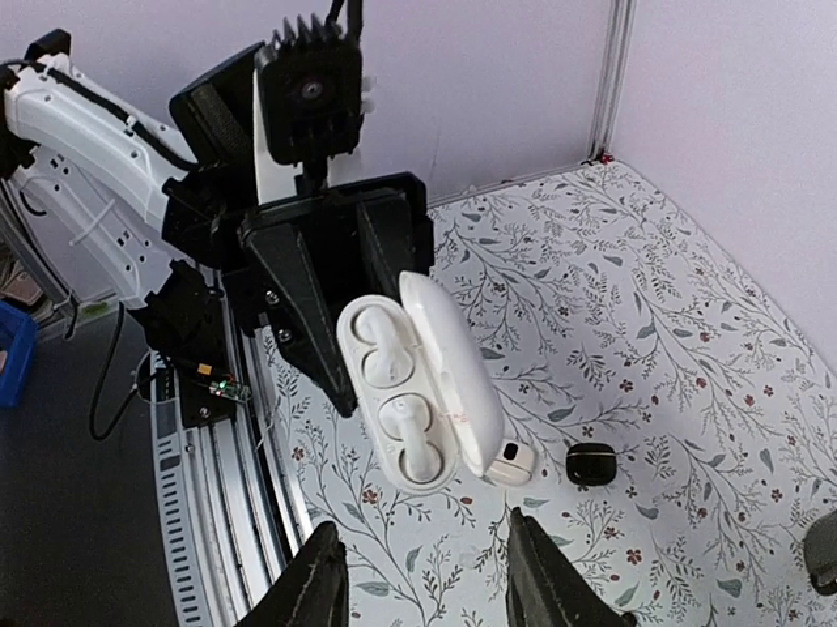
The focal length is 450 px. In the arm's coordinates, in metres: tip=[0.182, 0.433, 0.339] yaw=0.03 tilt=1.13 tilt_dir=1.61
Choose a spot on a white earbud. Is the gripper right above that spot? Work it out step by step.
White earbud: pixel (406, 417)
Spot straight below the gripper: (442, 599)
Offset right in the picture ≈ -0.006 m
Offset up in the picture ≈ 0.037 m
Picture right, in the arm's axes = (cos(yaw), sin(yaw)) = (cos(0.03), sin(0.03)) = (1.000, 0.030)
Picture up, in the arm's axes = (-sin(yaw), cos(yaw)) = (-0.030, 1.000)
Move = offset right × picture right + offset up × picture up = -0.006 × (1.000, 0.030) + 0.037 × (-0.030, 1.000) = (-0.007, 0.037) m
Goal = tip + move = (0.182, 0.433) + (-0.007, 0.037) = (0.175, 0.470) m
Length of the move = √((-0.007)² + 0.037²) = 0.038 m
Lined up (within 0.02 m)? 0.038 ≥ 0.02, so no
